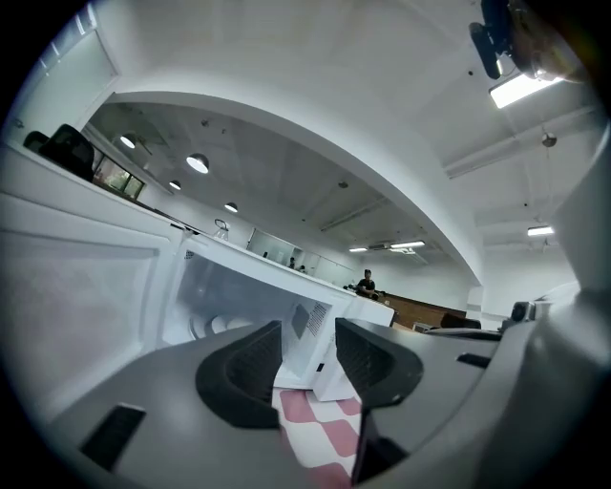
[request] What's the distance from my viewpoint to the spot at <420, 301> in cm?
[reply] 369cm
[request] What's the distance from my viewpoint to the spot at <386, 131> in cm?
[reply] 136cm
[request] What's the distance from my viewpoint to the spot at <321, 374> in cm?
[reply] 24cm
